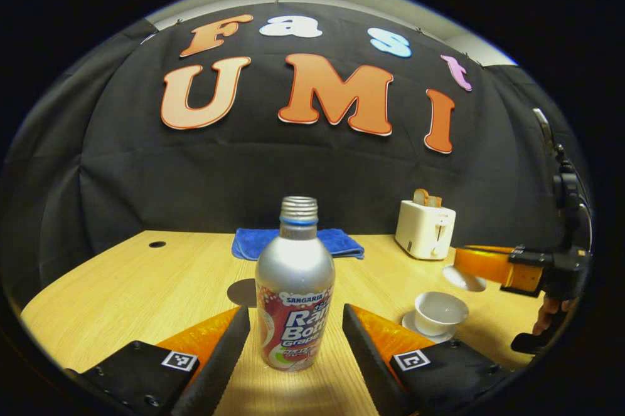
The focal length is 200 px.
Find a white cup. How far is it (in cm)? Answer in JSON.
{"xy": [440, 313], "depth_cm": 19.3}
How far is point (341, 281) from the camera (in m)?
0.338
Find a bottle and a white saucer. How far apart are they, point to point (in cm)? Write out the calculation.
Bottle: pixel (295, 272), depth ≈ 12.0 cm
White saucer: pixel (407, 322), depth ≈ 19.5 cm
Gap in the image plane ≈ 17.8 cm
Depth gap = 19.5 − 12.0 = 7.5 cm
Distance = √(gap in the image plane² + depth gap²) = √(17.8² + 7.5²) = 19.3 cm
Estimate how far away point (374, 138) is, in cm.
51.3
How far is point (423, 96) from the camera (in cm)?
45.8
